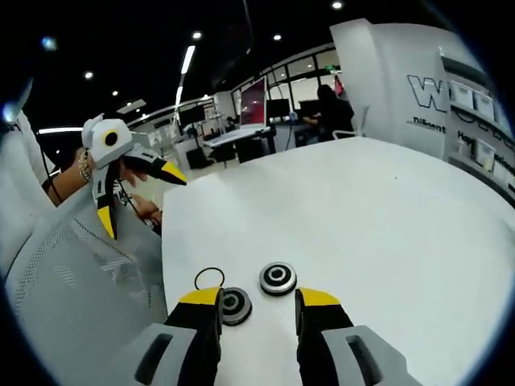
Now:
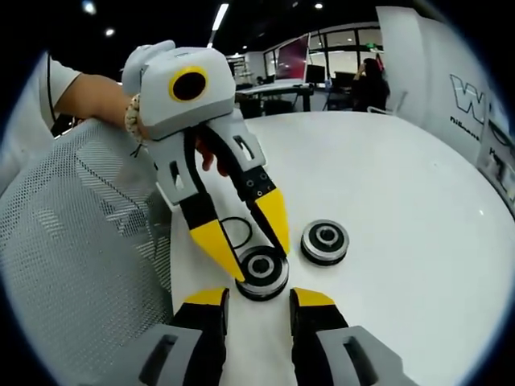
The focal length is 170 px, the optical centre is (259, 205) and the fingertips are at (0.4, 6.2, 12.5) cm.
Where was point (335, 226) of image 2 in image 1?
[283, 266]
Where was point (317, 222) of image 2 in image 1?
[270, 264]
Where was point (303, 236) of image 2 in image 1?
[260, 277]
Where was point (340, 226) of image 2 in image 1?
[289, 265]
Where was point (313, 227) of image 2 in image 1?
[266, 270]
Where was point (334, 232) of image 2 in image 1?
[282, 271]
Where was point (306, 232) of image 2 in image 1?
[262, 274]
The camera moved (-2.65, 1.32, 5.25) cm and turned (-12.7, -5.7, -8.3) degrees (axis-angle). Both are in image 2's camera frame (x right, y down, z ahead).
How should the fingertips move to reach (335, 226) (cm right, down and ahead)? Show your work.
In image 1: (283, 266)
Lens distortion: too large to triangulate
Depth ≈ 14.0 cm
Right of the camera ≈ 6.7 cm
Down from the camera ≈ 1.9 cm
Offset = (right, down, depth) - fingertips = (6.7, 1.9, 14.0) - (0.4, 6.2, 12.5) = (6.3, -4.3, 1.5) cm
Is that point where the fingertips would close? no
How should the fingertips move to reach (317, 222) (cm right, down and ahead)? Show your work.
In image 1: (270, 264)
Lens distortion: small
Without the rotation = (270, 264) rotated by (12.7, 5.7, 8.3) degrees = (281, 227)
Shift in x = 281 - 317 = -36 px
Pixels from centre = 281 - 259 = 22 px
Depth = (focal length · move right - pixels from centre · move ahead) / shift = (170 · (-2.65) - 22 · 5.25) / (-36) = (-450.5 - 115.5) / (-36) = -566 / (-36) = 15.7 cm
Right of the camera ≈ 5.6 cm
Down from the camera ≈ 1.7 cm
Offset = (right, down, depth) - fingertips = (5.6, 1.7, 15.7) - (0.4, 6.2, 12.5) = (5.2, -4.5, 3.2) cm
Is that point where the fingertips would close? no
